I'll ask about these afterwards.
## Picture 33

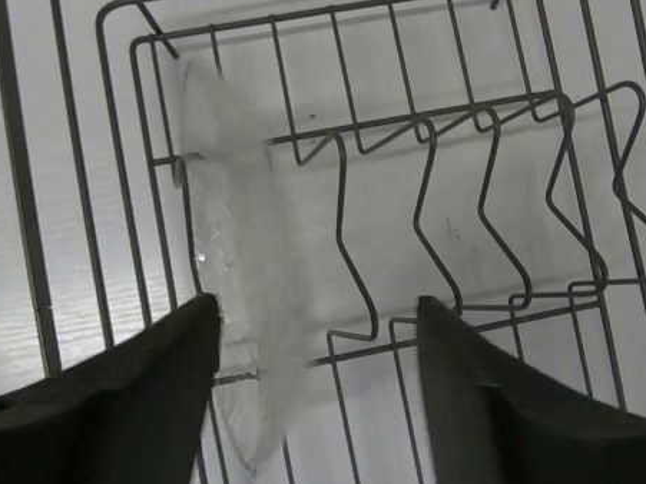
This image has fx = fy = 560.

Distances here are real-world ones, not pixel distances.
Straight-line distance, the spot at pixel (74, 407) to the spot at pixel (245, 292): 21.5 centimetres.
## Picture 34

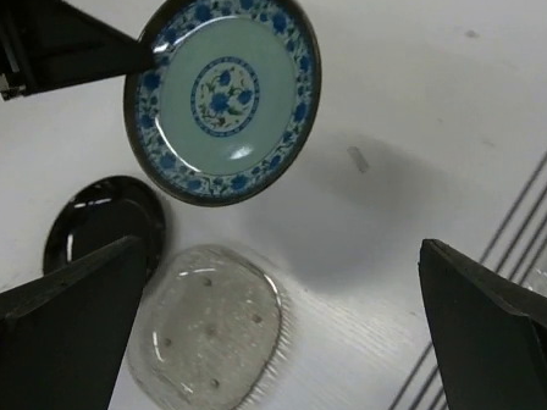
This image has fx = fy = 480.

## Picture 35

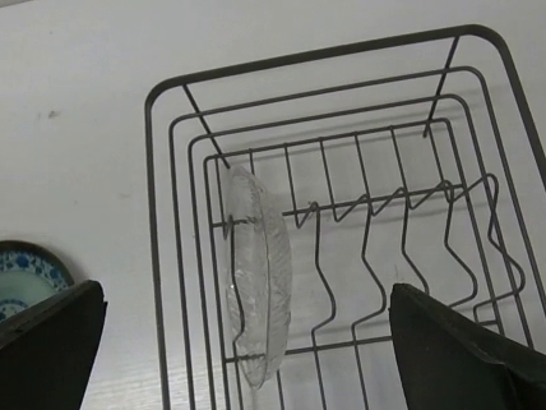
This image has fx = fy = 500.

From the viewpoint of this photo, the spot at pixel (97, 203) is 45.2 centimetres away.
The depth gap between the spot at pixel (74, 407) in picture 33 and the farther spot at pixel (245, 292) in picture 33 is 21.5 centimetres.
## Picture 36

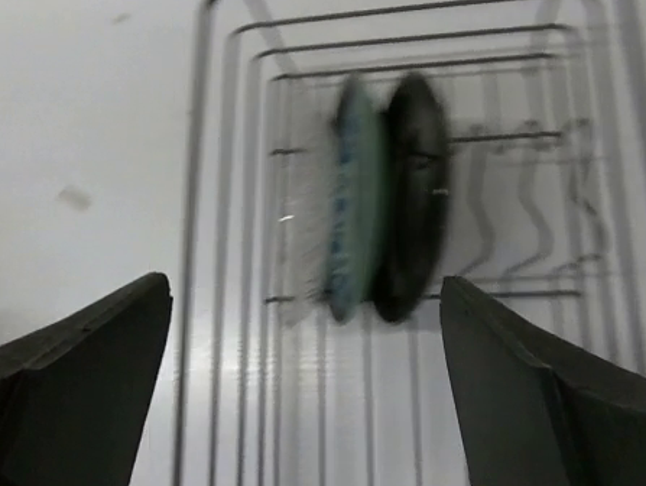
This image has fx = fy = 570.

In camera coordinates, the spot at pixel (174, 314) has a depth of 42.8 centimetres.
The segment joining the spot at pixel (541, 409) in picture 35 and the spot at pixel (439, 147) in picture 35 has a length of 39.1 centimetres.
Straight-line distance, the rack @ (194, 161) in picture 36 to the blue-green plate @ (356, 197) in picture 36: 20.0 centimetres.
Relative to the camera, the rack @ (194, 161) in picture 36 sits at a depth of 44.6 centimetres.
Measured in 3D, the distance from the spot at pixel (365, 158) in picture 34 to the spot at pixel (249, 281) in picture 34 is 15.7 centimetres.
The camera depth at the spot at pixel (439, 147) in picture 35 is 43.5 centimetres.
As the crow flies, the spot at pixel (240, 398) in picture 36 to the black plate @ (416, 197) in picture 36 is 20.7 centimetres.
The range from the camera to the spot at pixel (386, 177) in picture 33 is 29.5 centimetres.
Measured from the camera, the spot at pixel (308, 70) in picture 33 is 29.8 centimetres away.
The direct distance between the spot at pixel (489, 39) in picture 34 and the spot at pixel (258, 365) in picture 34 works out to 37.0 centimetres.
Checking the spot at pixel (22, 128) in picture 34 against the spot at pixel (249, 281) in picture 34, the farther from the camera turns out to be the spot at pixel (22, 128) in picture 34.
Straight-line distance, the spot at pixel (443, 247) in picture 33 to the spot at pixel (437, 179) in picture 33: 3.6 centimetres.
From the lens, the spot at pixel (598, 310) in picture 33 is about 29.4 centimetres away.
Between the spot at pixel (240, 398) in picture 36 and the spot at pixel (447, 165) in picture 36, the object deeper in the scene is the spot at pixel (240, 398) in picture 36.
